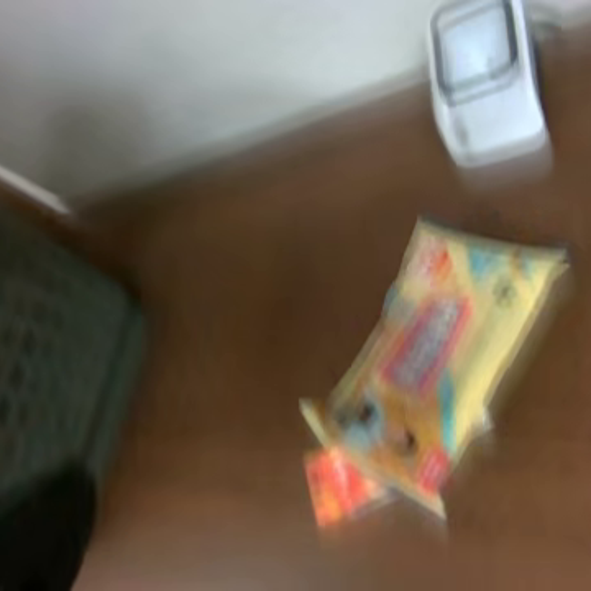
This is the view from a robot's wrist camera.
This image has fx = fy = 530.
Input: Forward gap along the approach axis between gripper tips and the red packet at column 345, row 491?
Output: 25.6 centimeters
